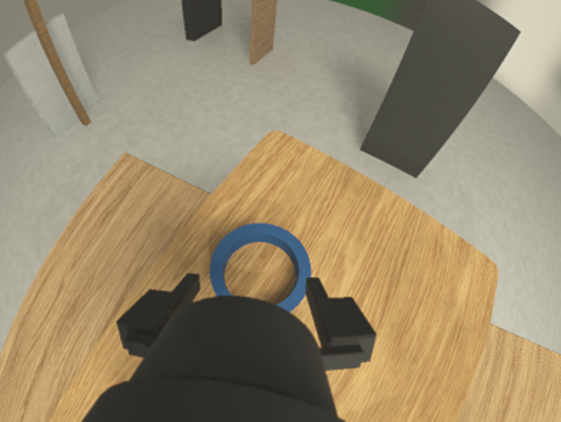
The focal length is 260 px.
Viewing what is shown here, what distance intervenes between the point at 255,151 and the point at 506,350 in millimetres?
481

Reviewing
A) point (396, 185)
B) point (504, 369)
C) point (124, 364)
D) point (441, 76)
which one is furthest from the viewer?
point (396, 185)

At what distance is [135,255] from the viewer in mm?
262

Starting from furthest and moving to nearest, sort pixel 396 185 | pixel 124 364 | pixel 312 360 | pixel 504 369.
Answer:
pixel 396 185
pixel 504 369
pixel 124 364
pixel 312 360

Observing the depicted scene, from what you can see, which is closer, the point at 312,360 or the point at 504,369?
the point at 312,360

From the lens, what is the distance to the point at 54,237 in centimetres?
101.5

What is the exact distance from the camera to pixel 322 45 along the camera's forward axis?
83.84 inches

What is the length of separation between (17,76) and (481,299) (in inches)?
83.66

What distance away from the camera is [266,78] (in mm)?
1741

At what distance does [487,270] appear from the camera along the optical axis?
0.967ft

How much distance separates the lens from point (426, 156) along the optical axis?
1.256m

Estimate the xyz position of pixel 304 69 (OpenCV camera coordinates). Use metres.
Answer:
(0.194, -1.127, 1.851)

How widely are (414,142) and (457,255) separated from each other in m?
1.130

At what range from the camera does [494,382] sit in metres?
0.214

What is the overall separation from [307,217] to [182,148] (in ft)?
4.096

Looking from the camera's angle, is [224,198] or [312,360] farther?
[224,198]

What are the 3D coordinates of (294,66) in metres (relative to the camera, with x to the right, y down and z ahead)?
(0.118, -1.170, 1.866)

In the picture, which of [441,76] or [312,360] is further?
[441,76]

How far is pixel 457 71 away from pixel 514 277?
52.84 inches

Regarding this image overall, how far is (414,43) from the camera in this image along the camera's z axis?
2.692 feet

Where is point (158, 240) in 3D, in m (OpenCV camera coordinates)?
(-0.141, 0.033, 0.274)

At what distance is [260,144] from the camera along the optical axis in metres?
0.354

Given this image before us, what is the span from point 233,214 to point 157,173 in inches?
4.91
